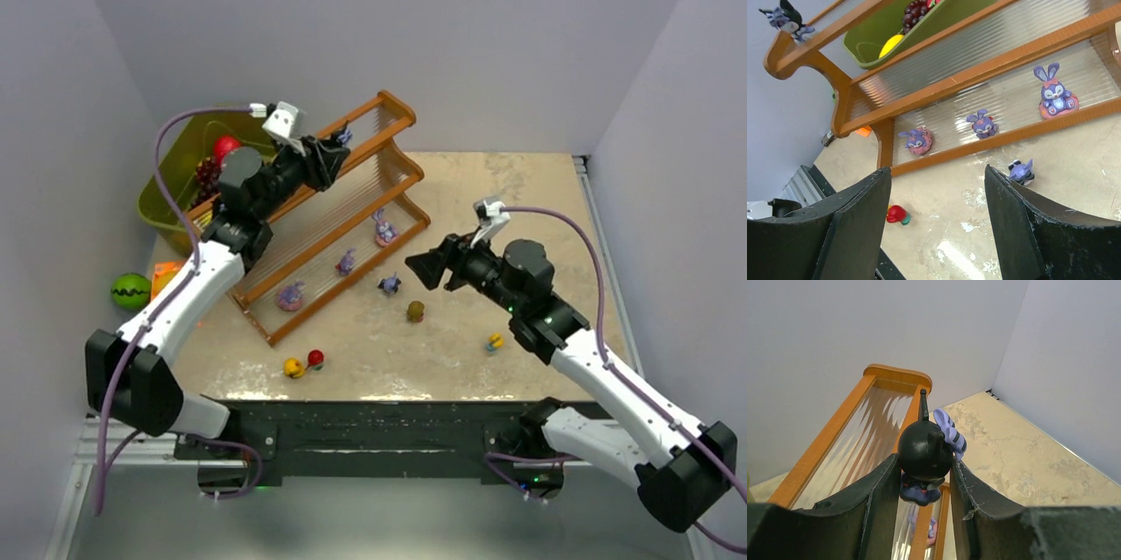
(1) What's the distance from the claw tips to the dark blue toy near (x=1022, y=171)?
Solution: The gap is 24.7 centimeters.
